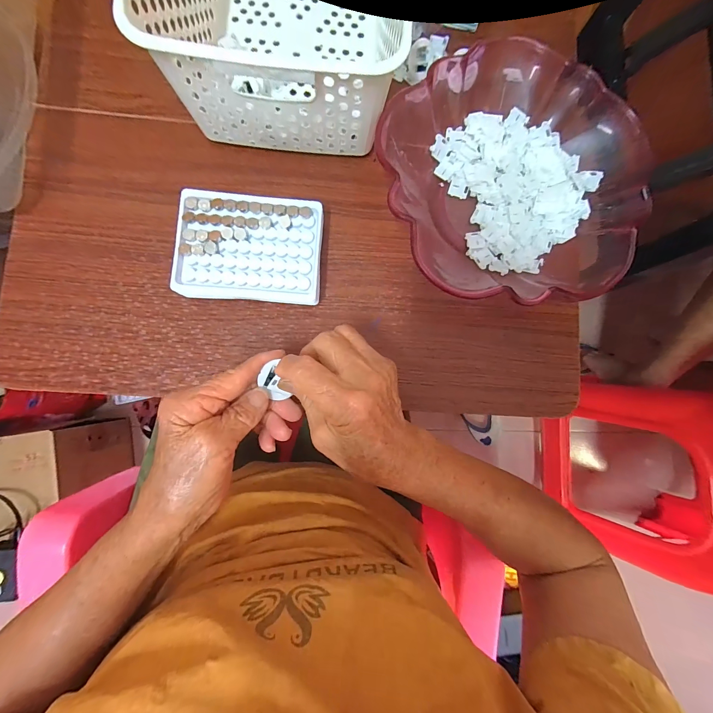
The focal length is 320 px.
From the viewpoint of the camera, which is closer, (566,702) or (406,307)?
(566,702)

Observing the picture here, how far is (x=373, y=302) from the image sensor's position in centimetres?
33.3

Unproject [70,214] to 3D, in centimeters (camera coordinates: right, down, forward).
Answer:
(-28.4, -14.0, 31.6)

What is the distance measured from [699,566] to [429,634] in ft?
1.888

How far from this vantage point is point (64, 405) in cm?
72.3

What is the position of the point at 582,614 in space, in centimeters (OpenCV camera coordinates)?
(15.8, 18.0, 22.3)

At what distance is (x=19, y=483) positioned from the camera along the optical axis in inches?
22.09

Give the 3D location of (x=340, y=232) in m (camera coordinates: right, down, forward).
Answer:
(-0.017, -0.131, 0.335)

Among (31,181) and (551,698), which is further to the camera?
(31,181)

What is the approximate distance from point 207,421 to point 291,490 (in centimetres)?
15.4

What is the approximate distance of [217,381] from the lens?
22.0cm

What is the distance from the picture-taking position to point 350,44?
1.167ft

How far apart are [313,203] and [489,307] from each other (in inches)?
8.01

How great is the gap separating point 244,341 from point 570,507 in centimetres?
77.0

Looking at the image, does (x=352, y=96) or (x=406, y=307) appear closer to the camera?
(x=352, y=96)

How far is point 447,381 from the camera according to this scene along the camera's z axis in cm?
33.1

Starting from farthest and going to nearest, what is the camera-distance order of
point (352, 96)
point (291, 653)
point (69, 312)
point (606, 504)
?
point (606, 504)
point (69, 312)
point (352, 96)
point (291, 653)

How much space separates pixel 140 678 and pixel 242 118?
0.416m

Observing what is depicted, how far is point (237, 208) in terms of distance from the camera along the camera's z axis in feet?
0.983

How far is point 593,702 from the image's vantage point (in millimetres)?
173

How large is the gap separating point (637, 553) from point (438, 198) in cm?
68.8

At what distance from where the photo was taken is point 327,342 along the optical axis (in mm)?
217

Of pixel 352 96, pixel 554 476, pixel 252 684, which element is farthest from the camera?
pixel 554 476
